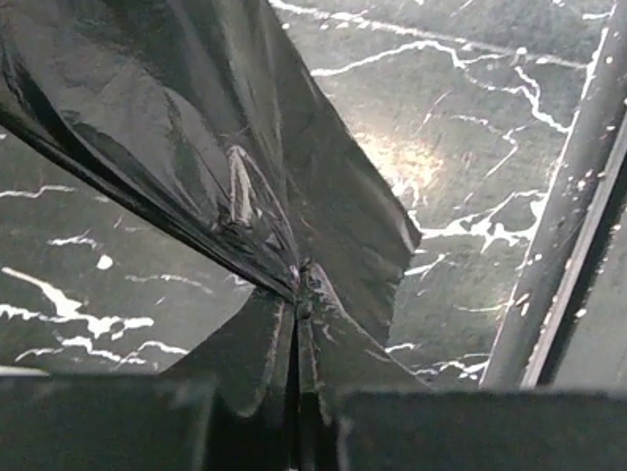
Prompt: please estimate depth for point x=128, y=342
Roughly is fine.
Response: 0.27 m

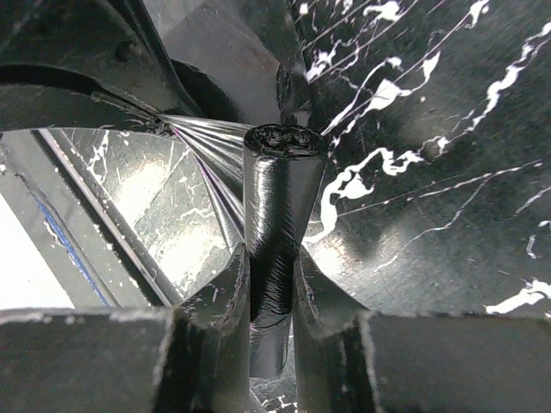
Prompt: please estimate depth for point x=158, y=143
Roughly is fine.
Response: 0.31 m

